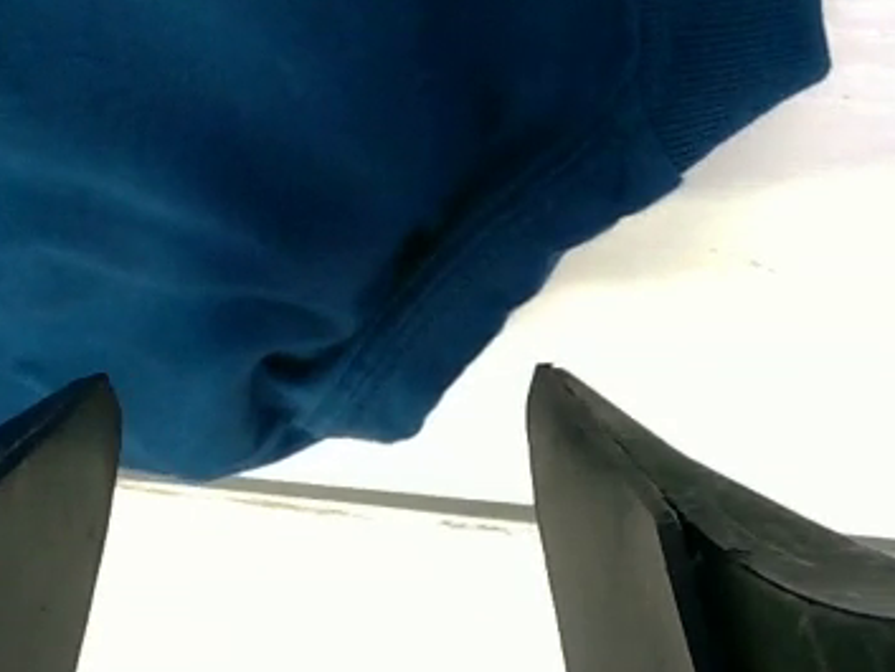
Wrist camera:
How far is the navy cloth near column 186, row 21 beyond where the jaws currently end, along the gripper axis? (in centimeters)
3.5
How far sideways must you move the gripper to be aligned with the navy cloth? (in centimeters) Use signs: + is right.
-1.9
